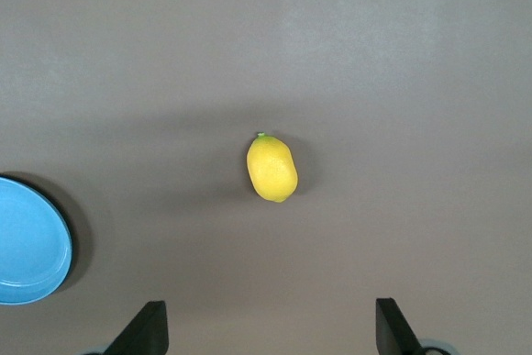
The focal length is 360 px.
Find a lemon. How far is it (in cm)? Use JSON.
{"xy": [270, 161], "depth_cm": 43.7}
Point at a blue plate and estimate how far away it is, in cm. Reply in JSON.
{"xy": [35, 239], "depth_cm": 51.1}
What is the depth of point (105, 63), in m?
0.456
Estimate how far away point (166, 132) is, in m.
0.481
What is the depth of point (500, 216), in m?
0.517
